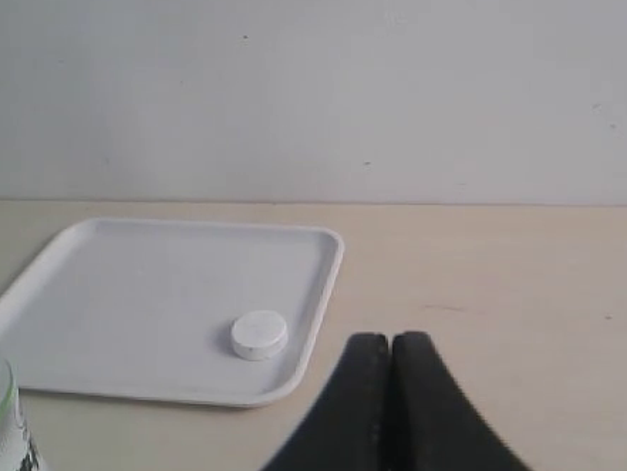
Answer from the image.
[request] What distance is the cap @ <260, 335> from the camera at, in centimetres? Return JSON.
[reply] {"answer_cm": 50.3}
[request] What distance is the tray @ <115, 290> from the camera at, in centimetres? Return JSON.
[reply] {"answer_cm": 57.3}
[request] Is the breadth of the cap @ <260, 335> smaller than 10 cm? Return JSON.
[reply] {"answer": true}
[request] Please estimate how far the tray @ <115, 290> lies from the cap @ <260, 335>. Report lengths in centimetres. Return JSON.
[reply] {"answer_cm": 14.9}
